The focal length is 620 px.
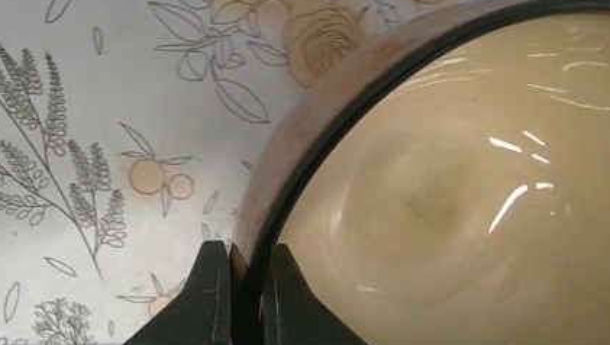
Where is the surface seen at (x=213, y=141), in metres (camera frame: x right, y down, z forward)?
(-0.028, -0.009, 0.189)

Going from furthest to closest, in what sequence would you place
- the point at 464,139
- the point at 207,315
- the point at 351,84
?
the point at 464,139 > the point at 351,84 > the point at 207,315

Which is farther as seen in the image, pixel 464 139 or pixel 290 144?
pixel 464 139

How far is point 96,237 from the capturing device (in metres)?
0.187

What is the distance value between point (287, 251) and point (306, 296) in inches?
1.05

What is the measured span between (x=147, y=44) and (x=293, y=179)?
0.276ft

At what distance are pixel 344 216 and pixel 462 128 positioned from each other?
4.1cm

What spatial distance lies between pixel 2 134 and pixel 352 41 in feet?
0.349

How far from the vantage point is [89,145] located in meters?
0.177

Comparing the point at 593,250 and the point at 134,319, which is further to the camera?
the point at 134,319

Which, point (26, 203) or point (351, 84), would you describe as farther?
point (26, 203)

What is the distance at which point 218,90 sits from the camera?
184 millimetres

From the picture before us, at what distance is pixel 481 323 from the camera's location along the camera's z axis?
188 mm

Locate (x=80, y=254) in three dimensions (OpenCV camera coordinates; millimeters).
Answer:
(-69, 25, 187)

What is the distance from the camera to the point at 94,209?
0.184 meters

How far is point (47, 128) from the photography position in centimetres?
17.1

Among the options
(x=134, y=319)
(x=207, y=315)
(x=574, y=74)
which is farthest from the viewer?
(x=134, y=319)

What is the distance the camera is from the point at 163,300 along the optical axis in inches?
7.98

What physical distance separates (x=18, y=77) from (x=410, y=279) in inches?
4.98

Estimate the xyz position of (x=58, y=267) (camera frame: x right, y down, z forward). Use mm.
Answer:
(-76, 29, 186)

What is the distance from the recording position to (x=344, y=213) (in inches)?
7.08

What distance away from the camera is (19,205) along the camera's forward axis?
17.6 centimetres
